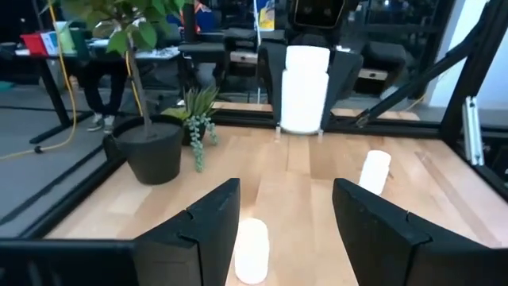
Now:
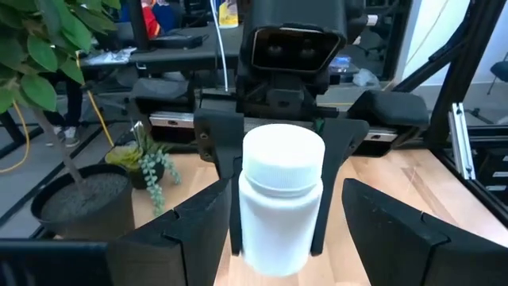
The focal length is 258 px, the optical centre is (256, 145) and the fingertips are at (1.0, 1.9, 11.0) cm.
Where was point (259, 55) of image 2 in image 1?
[298, 14]
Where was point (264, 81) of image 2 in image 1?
[301, 33]
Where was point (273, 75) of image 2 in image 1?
[306, 29]
